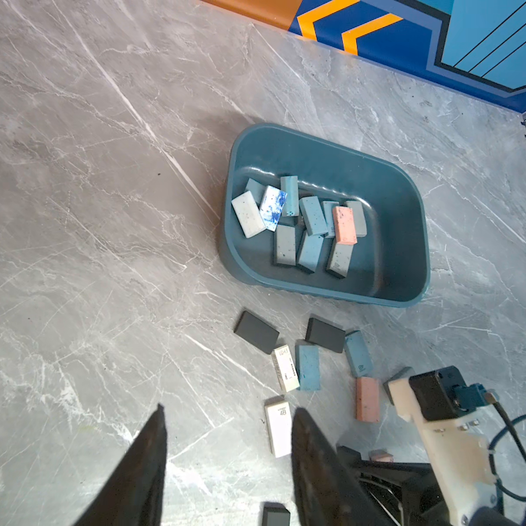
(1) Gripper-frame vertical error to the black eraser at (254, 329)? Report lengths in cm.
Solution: down by 11.5 cm
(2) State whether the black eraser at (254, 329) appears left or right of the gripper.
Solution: right
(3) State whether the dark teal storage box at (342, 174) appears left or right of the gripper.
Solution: right
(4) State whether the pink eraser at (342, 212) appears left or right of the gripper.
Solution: right
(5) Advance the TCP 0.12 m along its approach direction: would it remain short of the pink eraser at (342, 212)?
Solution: yes
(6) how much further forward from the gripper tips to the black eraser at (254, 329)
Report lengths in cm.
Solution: about 18.4 cm
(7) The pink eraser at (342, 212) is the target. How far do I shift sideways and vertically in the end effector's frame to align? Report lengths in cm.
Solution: right by 13.7 cm, then down by 3.0 cm
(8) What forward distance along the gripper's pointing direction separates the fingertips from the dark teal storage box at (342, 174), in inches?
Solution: about 12.3 in
